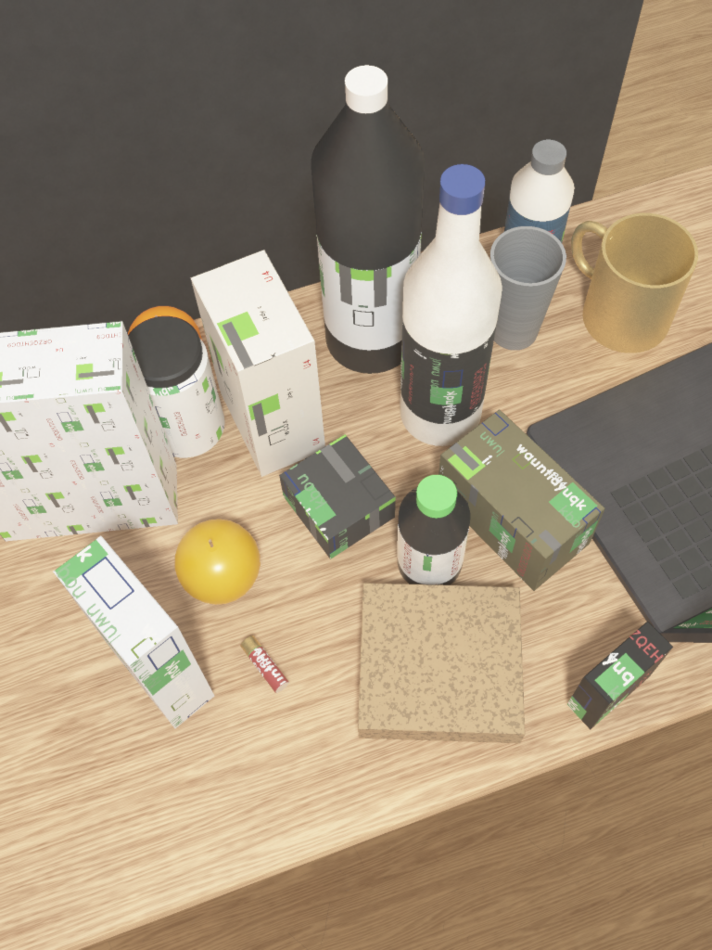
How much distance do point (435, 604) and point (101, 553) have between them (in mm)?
277

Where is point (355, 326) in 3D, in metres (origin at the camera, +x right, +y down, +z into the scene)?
(0.000, -0.132, 0.923)

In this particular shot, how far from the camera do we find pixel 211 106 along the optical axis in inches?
45.79

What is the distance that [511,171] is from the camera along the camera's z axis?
1.44 m

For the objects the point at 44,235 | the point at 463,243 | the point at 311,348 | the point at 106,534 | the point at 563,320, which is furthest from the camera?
the point at 44,235

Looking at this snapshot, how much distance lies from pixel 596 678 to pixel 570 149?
35.90 inches

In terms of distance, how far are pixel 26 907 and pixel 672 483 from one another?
24.74 inches

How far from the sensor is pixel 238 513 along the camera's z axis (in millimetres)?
925

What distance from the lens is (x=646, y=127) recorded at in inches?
89.77

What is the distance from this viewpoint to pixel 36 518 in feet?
2.90

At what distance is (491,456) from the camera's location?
0.86m

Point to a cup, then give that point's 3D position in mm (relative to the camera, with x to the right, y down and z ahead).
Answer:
(525, 264), at (156, -194, 959)

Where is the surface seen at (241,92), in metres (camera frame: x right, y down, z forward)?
(-0.128, -0.427, 1.161)

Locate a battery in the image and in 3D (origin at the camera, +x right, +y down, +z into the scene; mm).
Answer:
[264, 663], at (-74, 154, 846)

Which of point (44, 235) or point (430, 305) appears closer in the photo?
point (430, 305)

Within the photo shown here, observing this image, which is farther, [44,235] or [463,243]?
[44,235]

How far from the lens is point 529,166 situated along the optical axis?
3.085 ft

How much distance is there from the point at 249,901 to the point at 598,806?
21.95 inches

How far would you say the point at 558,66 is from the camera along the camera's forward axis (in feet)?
4.25
